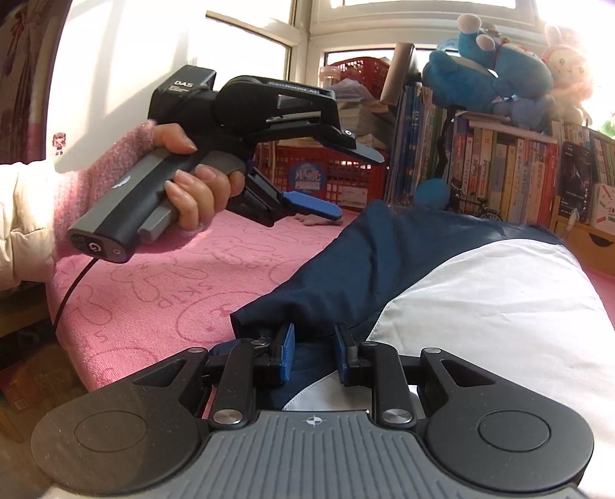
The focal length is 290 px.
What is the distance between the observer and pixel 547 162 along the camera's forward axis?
399 mm

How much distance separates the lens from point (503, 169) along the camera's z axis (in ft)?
1.542

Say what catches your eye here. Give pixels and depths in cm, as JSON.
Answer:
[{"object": "pink rabbit-print towel", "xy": [162, 292], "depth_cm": 21.8}, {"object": "bookshelf", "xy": [511, 169], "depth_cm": 46.0}]

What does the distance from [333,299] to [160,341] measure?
114 mm

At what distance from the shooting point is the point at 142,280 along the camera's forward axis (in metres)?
0.233

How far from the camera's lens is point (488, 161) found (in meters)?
0.475

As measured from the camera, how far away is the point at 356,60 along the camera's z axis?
517 mm

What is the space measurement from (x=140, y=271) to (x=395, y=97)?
1.756ft

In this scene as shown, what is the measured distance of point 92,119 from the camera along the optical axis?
346 mm

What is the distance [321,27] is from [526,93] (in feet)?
2.133

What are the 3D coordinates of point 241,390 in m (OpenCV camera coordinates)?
(-0.018, 0.031, 0.065)

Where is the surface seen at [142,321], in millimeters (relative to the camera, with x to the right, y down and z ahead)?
(-122, 40, 175)

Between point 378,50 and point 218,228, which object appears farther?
point 378,50

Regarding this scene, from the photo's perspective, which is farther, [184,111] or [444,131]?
[444,131]

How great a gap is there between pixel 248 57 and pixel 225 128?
670mm

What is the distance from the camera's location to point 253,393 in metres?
0.067

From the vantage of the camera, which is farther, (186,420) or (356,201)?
(356,201)

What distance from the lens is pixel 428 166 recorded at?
51.4 cm
